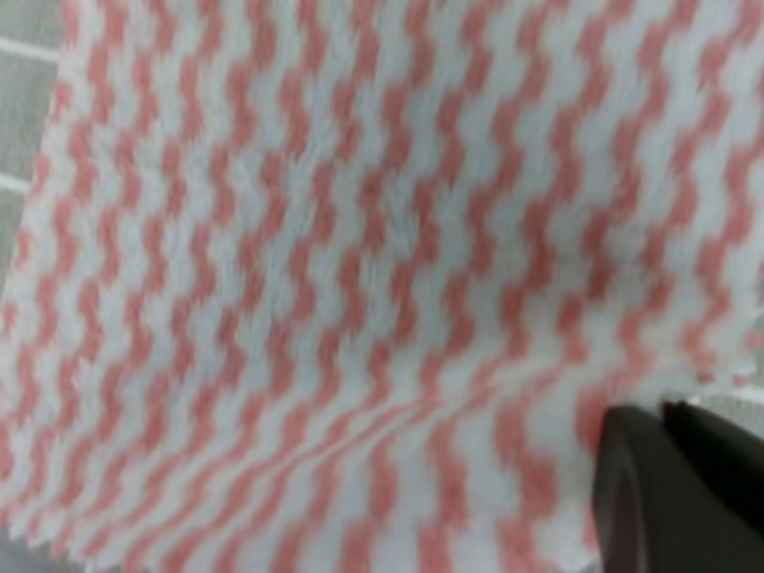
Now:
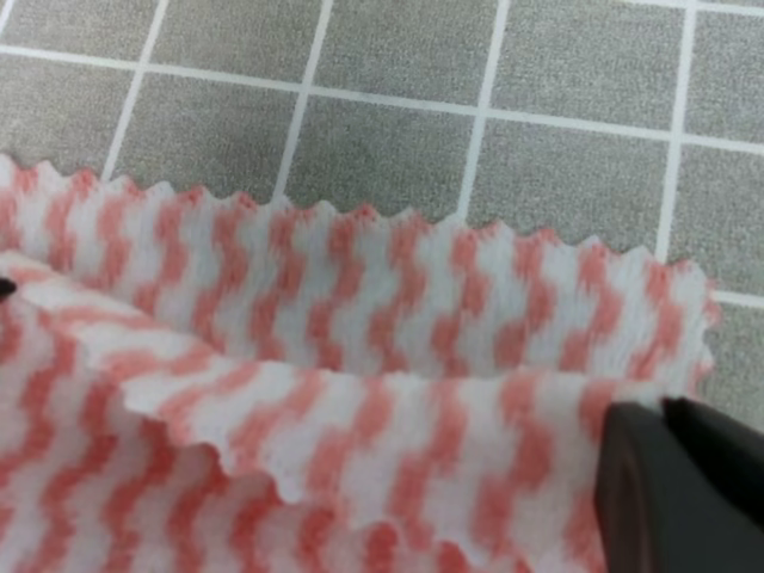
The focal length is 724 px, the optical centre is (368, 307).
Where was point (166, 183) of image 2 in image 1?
out of view
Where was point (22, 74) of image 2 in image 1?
out of view
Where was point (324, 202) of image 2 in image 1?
out of view
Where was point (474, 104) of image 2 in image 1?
out of view
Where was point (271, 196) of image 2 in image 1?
out of view
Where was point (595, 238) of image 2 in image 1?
out of view
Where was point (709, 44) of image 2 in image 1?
out of view
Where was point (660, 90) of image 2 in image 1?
out of view
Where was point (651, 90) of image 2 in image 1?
out of view
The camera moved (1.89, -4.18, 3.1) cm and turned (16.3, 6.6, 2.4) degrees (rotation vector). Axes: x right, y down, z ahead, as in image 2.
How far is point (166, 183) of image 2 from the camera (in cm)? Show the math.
Match in image 1: out of view, so can't triangulate
Depth by eye ≈ 19.6 cm
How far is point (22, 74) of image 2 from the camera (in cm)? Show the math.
Match in image 1: out of view, so can't triangulate
Depth by eye ≈ 21.0 cm
